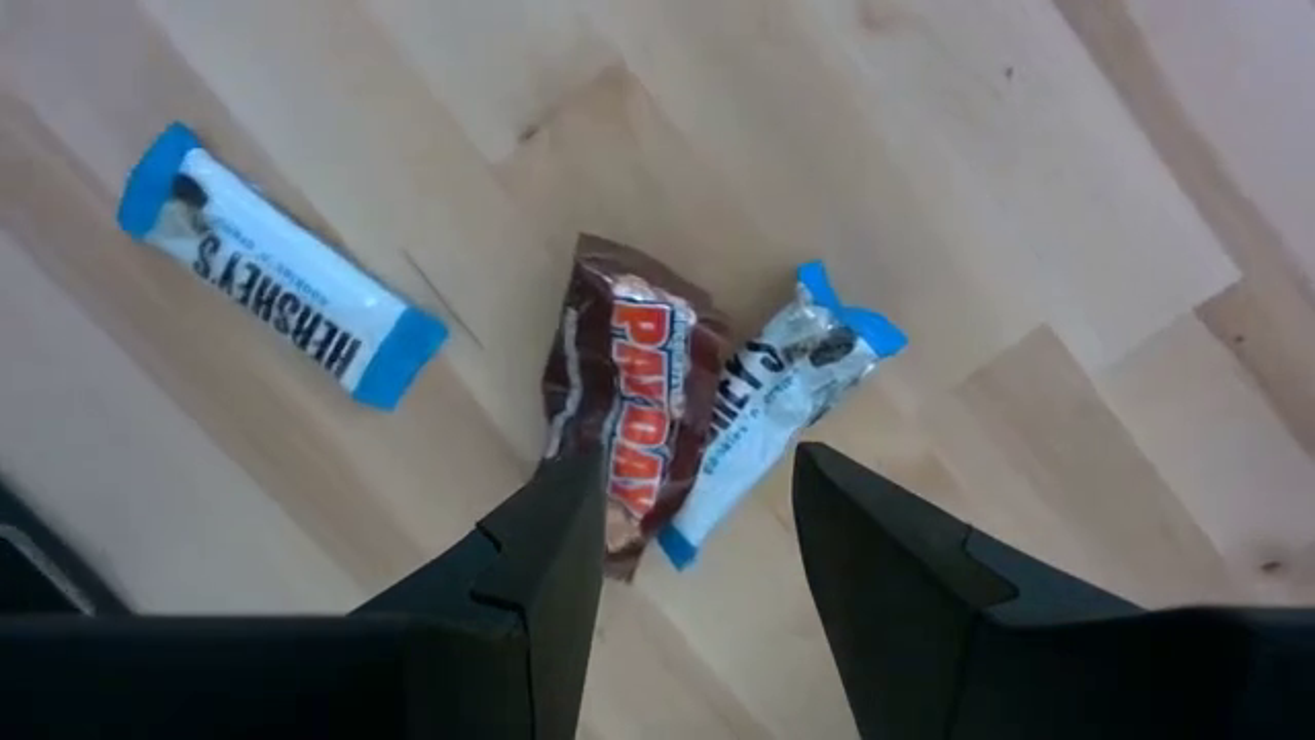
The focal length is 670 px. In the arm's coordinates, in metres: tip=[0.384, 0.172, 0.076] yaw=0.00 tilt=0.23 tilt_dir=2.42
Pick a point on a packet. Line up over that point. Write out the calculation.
Packet: pixel (637, 356)
Where the gripper would land: (738, 388)
Offset right in the image ≈ -0.023 m
Offset up in the image ≈ 0.010 m
Image right, in the arm's axes = (cos(yaw), sin(yaw)) = (cos(0.00), sin(0.00)) = (1.000, 0.000)
Image up, in the arm's axes = (-sin(yaw), cos(yaw)) = (0.000, 1.000)
Move = offset right × image right + offset up × image up = -0.023 × (1.000, 0.000) + 0.010 × (0.000, 1.000) = (-0.023, 0.010) m
Target = tip + move = (0.384, 0.172) + (-0.023, 0.010) = (0.361, 0.182) m
Length of the move = √((-0.023)² + 0.010²) = 0.025 m
Lined up before moving (within 0.02 m)? 0.025 ≥ 0.02, so no
